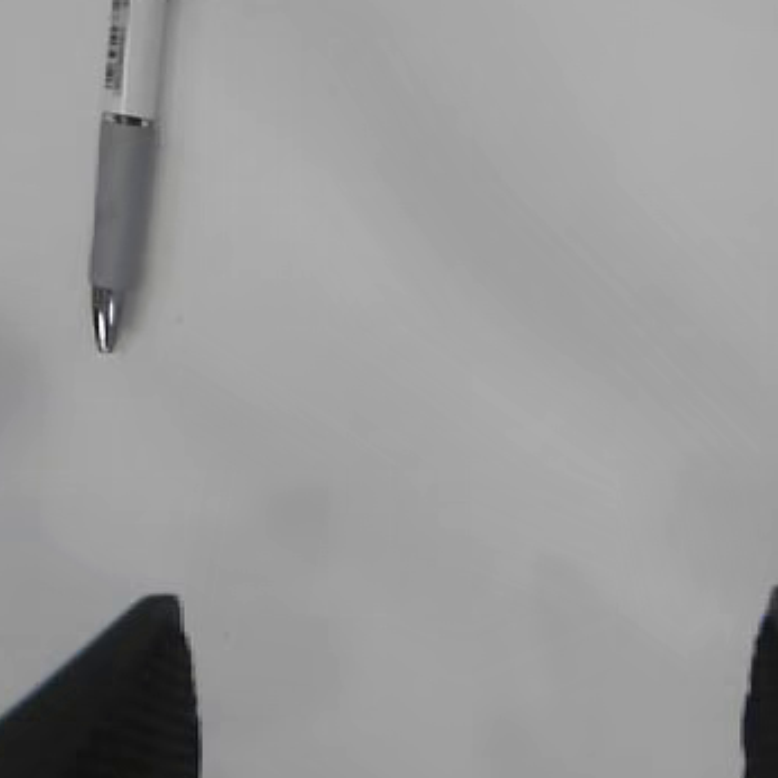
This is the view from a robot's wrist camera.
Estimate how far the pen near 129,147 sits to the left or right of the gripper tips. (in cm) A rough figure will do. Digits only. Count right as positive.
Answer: -7
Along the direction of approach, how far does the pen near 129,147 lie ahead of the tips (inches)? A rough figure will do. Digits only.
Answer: 6
